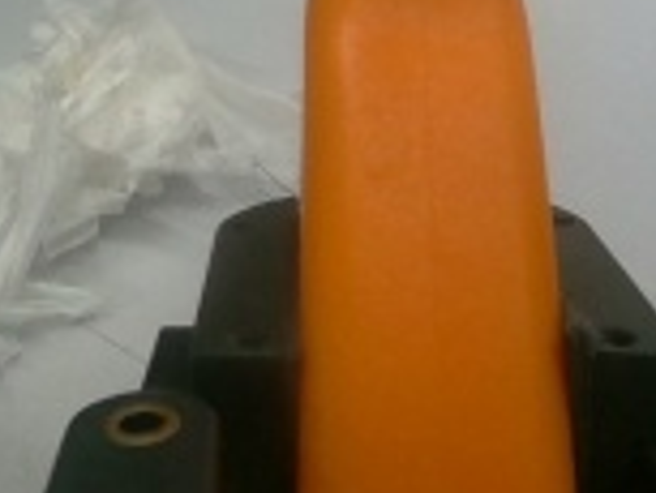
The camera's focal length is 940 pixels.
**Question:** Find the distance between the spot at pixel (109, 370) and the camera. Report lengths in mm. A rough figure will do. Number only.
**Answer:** 242

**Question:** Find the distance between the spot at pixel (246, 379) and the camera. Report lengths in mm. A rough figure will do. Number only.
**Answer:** 77

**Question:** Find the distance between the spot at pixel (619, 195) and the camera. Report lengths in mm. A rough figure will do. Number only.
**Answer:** 267

